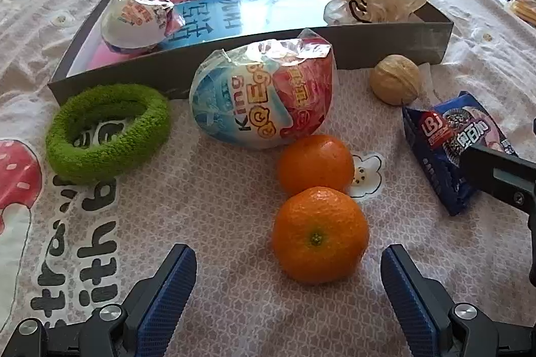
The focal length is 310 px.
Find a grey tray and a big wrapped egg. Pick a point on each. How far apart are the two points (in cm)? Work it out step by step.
Grey tray: at (398, 42), depth ≈ 20.7 cm
Big wrapped egg: at (264, 95), depth ≈ 13.6 cm
Offset across the image ≈ 10.8 cm
Depth offset = 20.7 - 13.6 = 7.1 cm
Straight-line distance = sqrt(offset across the image^2 + depth offset^2) = sqrt(10.8^2 + 7.1^2) = 12.9 cm
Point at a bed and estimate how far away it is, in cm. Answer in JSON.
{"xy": [246, 351], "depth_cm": 10.7}
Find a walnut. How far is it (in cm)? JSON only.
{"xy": [396, 80], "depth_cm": 17.9}
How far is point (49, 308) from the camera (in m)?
0.105
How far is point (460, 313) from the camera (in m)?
0.070
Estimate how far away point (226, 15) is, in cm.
26.3
